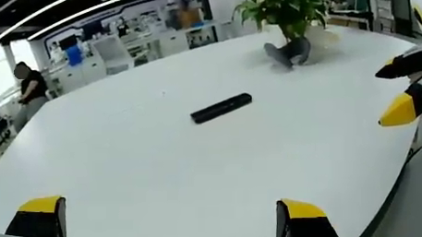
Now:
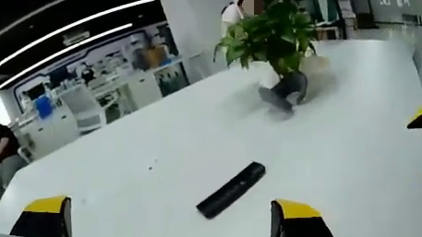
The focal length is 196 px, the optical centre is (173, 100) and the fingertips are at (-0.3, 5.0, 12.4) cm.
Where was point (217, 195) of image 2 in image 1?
[209, 109]
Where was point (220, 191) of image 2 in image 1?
[211, 107]
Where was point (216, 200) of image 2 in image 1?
[207, 112]
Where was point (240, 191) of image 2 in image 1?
[228, 109]
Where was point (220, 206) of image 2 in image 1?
[209, 115]
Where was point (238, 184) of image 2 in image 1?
[228, 105]
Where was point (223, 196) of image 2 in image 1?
[214, 110]
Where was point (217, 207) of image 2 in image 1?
[207, 116]
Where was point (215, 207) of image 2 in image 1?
[205, 116]
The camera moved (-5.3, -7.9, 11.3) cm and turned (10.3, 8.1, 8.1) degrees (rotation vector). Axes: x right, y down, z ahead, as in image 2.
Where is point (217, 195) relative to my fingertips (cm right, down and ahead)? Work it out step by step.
Same point in image 1: (209, 109)
Lens distortion: too large to triangulate
Estimated depth: about 32.0 cm
Right of the camera: about 8.2 cm
Down from the camera: about 17.3 cm
From the fingertips = (right, down, depth) - fingertips = (8.2, 17.3, 32.0) - (-0.3, 5.0, 12.4) = (8.5, 12.3, 19.6) cm
If I closed now, would that point be between the fingertips? no
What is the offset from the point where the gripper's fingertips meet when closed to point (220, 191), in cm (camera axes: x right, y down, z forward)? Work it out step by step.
Same point in image 1: (211, 107)
Lens distortion: too large to triangulate
Estimated depth: about 32.7 cm
Right of the camera: about 8.7 cm
Down from the camera: about 16.7 cm
From the fingertips = (right, down, depth) - fingertips = (8.7, 16.7, 32.7) - (-0.3, 5.0, 12.4) = (9.0, 11.7, 20.3) cm
If I closed now, would that point be between the fingertips? no
